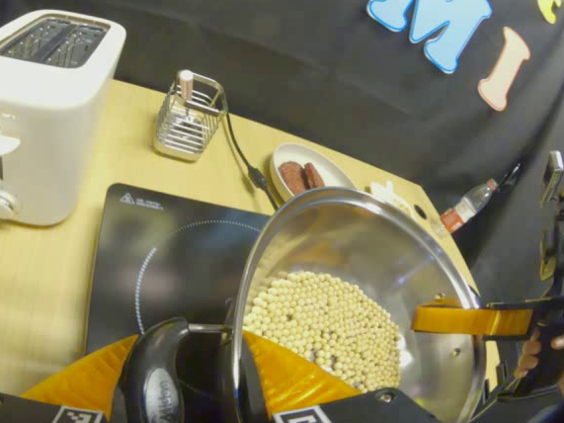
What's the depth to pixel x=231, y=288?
approximately 28.9 cm
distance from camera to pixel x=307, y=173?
approximately 58.0 cm
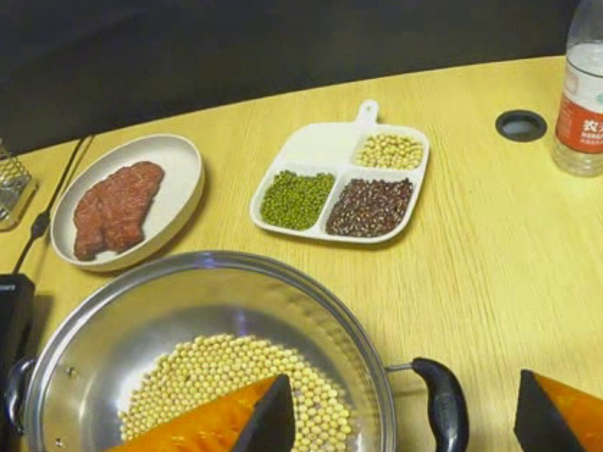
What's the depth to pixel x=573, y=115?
approximately 33.3 cm
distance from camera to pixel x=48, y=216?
approximately 54.2 cm
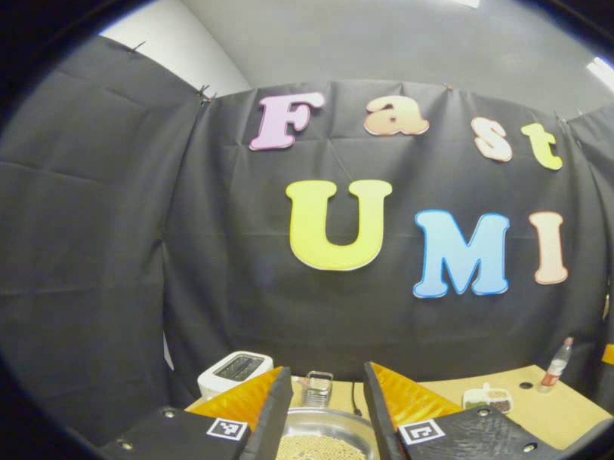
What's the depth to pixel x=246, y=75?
approximately 163.9 cm
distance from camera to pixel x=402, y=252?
approximately 75.6 cm
